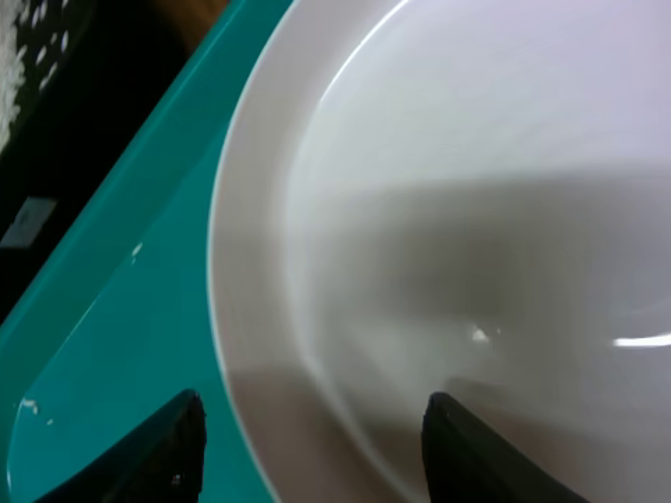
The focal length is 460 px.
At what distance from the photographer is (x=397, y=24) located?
5.01 inches

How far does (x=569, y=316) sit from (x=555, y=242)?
0.057 feet

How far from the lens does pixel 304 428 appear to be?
0.395ft

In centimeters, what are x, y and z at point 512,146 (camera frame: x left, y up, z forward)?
(-4.4, 2.6, 11.5)

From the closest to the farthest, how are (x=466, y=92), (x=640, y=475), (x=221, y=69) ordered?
(x=640, y=475), (x=466, y=92), (x=221, y=69)

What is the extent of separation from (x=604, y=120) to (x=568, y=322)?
0.048 meters

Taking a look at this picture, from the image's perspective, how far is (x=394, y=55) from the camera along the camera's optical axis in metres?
0.127

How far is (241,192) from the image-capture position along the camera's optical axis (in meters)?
0.127

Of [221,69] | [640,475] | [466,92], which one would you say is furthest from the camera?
[221,69]

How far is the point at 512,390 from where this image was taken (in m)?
0.109

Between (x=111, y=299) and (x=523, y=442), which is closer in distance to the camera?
(x=523, y=442)

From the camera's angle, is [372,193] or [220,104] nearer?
[372,193]

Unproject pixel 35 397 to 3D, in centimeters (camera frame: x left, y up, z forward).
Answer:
(11.5, -5.6, 16.7)

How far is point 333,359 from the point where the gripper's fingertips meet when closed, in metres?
0.031

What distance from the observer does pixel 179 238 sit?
0.497ft

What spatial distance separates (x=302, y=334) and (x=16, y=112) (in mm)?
171

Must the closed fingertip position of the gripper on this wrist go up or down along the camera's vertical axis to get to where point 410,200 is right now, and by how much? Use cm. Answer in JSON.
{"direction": "up", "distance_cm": 4.8}

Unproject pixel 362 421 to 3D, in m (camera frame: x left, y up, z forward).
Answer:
(-0.007, -0.045, 0.120)

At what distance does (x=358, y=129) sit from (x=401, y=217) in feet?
0.093

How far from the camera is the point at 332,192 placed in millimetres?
129

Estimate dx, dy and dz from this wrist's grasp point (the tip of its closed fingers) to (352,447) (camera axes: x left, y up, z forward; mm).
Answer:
(-10, -17, 25)

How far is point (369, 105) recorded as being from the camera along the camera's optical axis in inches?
5.03

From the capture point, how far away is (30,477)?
16.4 cm

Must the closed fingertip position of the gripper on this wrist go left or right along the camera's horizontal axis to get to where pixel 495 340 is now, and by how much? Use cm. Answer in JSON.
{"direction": "right", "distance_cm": 4.4}

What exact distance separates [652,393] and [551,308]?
26 mm

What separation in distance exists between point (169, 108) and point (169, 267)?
52 millimetres

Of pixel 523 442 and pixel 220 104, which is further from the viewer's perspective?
pixel 220 104
